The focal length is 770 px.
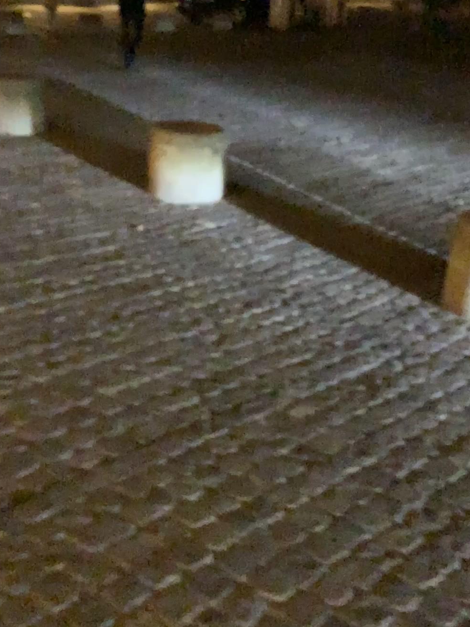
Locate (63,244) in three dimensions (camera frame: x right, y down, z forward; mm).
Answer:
(-884, -351, 3955)

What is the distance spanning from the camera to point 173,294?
3456mm

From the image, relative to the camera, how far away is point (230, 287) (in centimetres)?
360

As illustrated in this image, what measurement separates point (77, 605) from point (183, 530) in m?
0.35

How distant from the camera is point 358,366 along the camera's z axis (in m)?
2.92

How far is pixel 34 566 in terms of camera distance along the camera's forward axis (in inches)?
71.4

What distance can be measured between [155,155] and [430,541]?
3425mm

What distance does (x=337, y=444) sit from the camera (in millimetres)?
2393

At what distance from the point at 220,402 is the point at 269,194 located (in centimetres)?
258

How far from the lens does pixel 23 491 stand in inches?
81.6

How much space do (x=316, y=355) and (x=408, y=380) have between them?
1.21 feet

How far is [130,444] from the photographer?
231cm

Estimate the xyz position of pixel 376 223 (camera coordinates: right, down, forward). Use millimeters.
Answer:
(857, -543, 4639)

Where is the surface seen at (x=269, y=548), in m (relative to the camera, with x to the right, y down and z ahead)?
(0.09, 0.59, 1.93)

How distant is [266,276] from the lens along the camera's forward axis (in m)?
3.78

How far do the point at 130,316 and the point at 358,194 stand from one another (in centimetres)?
232

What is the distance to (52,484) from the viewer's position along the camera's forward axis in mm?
2110
